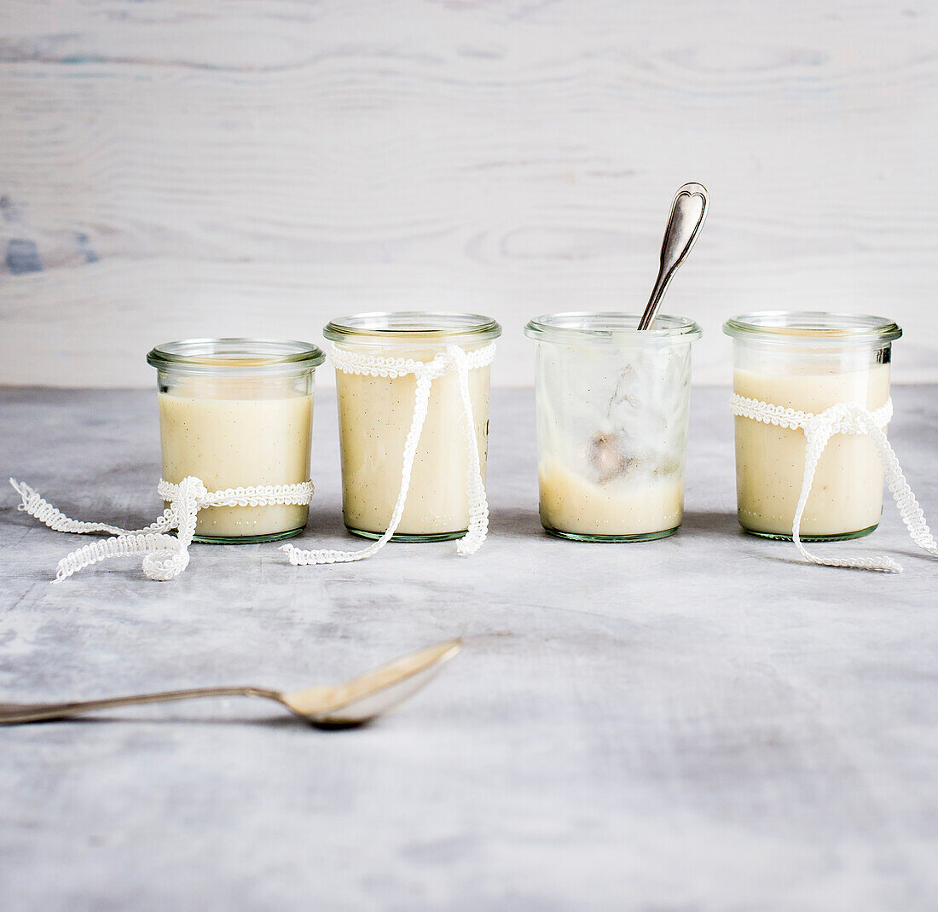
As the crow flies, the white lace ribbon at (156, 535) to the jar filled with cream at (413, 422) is 10 centimeters.
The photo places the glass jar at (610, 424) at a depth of 60 centimeters.
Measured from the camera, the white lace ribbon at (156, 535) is 59 centimeters away.
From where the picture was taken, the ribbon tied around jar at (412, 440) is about 59 centimeters away.
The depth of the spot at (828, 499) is 61 centimeters.
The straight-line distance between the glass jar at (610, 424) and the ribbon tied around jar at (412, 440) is 7 centimeters.
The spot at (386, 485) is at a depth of 60 centimeters.
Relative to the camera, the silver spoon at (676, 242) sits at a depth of 60 centimeters.
